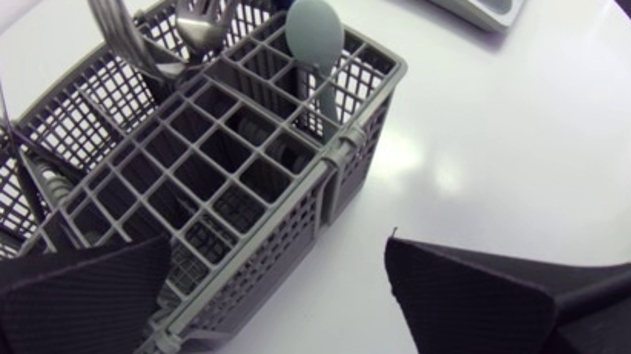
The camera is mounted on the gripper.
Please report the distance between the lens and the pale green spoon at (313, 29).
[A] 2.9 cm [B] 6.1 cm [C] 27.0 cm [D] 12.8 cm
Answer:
D
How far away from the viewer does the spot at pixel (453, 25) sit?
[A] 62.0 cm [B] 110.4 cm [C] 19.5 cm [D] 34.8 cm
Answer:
D
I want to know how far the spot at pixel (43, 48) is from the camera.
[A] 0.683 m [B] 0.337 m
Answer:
B
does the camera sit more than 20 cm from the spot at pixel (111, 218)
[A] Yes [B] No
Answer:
B
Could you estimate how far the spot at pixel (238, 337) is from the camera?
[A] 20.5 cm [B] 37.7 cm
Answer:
A
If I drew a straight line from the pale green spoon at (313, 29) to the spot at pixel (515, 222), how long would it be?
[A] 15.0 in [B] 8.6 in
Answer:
B
